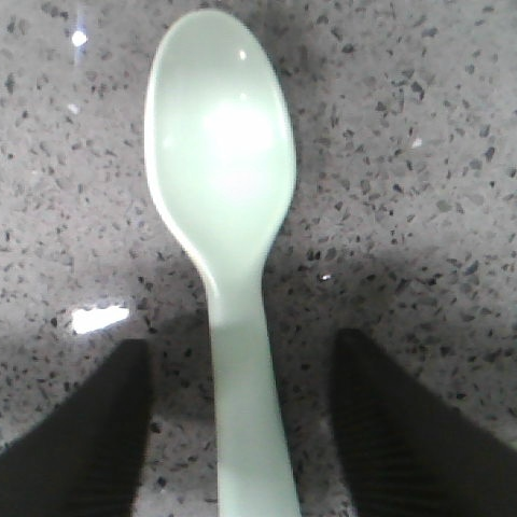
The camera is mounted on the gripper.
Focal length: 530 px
How far away from the fingertips is the mint-green spoon in inches? Answer: 1.9
